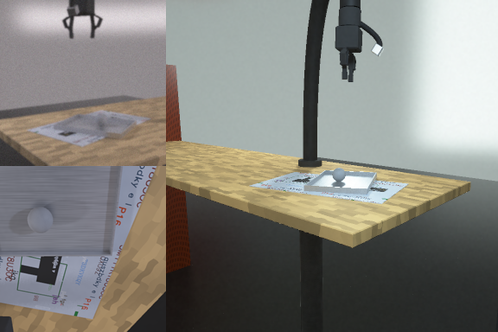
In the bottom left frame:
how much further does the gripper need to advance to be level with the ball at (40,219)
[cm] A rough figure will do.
~24 centimeters.

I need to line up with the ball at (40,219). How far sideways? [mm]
57 millimeters to the left.

